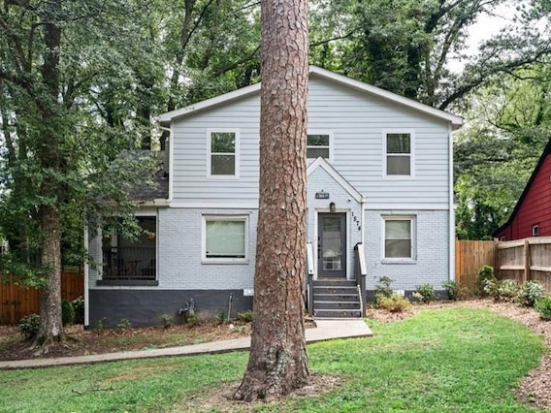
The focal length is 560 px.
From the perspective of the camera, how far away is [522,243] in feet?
46.5

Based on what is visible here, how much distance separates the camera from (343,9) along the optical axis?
23.2m

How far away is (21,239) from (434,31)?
61.7 ft

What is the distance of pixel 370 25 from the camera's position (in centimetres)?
2320

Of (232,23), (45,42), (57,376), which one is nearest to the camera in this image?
(57,376)

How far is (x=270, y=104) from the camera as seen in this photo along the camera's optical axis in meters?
6.20

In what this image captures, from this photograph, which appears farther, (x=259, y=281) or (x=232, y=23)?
(x=232, y=23)

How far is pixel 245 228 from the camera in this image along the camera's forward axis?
606 inches

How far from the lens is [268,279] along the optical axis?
5953 mm

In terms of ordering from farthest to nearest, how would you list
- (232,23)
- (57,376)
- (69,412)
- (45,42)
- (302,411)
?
(232,23) → (45,42) → (57,376) → (69,412) → (302,411)

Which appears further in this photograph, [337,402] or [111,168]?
[111,168]

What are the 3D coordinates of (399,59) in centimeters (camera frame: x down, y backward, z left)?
(-614, -2370, -516)

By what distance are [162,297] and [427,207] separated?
24.9 ft

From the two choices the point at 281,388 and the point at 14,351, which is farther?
the point at 14,351

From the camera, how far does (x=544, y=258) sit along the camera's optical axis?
12652 millimetres

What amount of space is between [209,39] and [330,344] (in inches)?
674

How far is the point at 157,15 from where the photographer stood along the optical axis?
758 inches

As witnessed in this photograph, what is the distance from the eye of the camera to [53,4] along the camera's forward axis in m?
10.9

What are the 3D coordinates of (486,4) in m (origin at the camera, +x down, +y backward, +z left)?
(-8.16, -22.98, -8.51)

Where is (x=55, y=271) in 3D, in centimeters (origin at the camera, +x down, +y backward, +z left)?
(144, -1236, 485)

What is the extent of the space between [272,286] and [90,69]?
7784mm

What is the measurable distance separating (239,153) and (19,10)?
6.30 metres

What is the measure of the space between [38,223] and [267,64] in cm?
835
